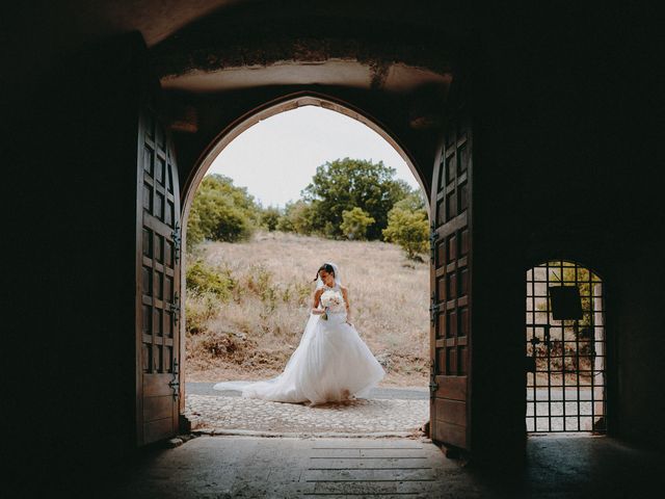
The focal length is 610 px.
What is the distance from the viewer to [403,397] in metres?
9.97

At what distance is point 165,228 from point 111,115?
1.17m

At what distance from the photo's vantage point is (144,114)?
519cm

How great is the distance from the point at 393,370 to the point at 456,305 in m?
8.20

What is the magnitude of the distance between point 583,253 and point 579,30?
2.43 meters

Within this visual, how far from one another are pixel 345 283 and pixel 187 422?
12.7 meters

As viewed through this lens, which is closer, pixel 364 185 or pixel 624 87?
pixel 624 87

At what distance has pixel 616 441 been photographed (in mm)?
6398

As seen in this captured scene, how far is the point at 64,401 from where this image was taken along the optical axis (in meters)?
5.18

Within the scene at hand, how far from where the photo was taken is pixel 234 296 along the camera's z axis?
16.6 metres

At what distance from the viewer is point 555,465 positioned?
5129 mm

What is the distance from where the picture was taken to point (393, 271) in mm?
21578

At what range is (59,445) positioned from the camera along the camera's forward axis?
511cm

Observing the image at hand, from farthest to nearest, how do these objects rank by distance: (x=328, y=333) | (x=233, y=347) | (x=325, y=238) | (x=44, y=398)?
(x=325, y=238)
(x=233, y=347)
(x=328, y=333)
(x=44, y=398)

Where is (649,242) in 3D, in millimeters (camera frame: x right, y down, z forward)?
(3293, -70, 6336)

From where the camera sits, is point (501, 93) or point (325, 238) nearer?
point (501, 93)

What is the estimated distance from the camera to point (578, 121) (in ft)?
21.3

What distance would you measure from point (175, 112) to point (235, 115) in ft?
2.19

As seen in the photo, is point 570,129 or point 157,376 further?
point 570,129

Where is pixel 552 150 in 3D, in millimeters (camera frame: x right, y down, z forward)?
(2373, -1071, 6594)

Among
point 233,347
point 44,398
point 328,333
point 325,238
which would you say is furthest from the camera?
point 325,238

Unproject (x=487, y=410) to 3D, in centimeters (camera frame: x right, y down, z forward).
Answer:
(126, 130, 494)

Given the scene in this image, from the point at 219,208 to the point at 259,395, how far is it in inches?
706
